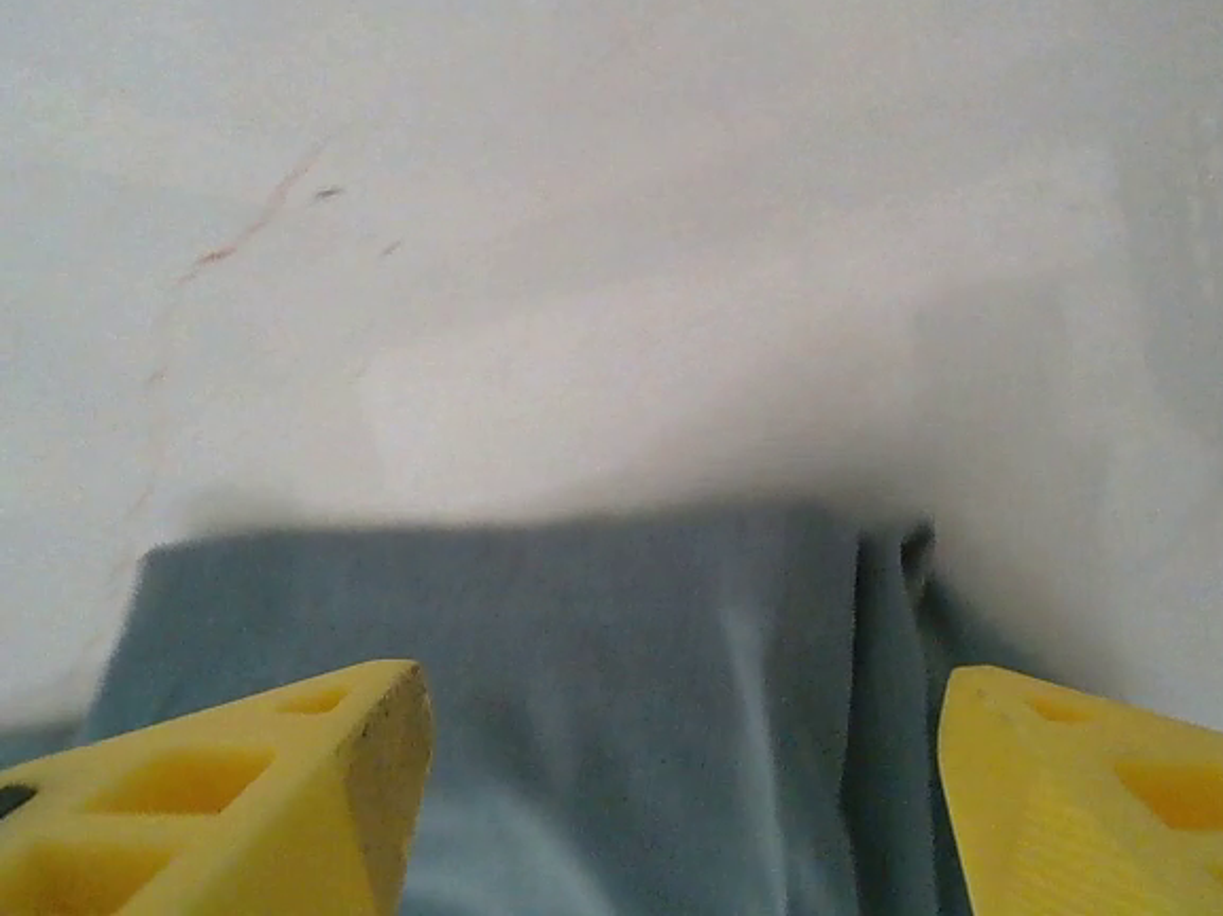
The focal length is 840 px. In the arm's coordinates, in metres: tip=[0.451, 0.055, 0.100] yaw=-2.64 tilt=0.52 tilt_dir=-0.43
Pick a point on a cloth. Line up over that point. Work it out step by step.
Cloth: at (681, 702)
Going straight down, the gripper lands at: (801, 562)
Error right in the image ≈ -0.024 m
Error up in the image ≈ -0.030 m
Image right, in the arm's axes = (cos(yaw), sin(yaw)) = (cos(-2.64), sin(-2.64)) = (-0.877, -0.481)
Image up, in the arm's axes = (-sin(yaw), cos(yaw)) = (0.481, -0.877)
Move = error right * image right + error up * image up = -0.024 * (-0.877, -0.481) + (-0.030) * (0.481, -0.877) = (0.007, 0.038) m
Target = tip + move = (0.451, 0.055) + (0.007, 0.038) = (0.458, 0.093) m
Distance to move = sqrt(0.007^2 + 0.038^2) = 0.039 m
Already lined up (within 0.02 m)? 0.039 >= 0.02, so no
